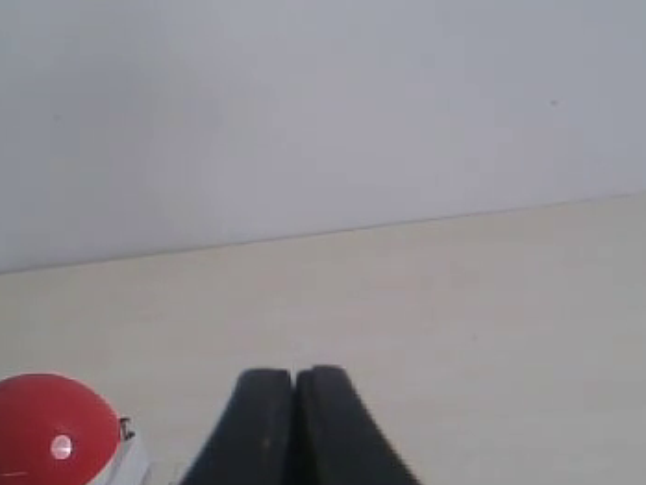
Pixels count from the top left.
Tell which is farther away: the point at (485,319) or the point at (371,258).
point at (371,258)
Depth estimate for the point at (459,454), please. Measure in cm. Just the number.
45.2
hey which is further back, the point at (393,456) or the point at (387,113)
point at (387,113)
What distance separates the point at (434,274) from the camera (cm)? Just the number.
62.3
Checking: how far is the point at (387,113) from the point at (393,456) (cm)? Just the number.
58.0
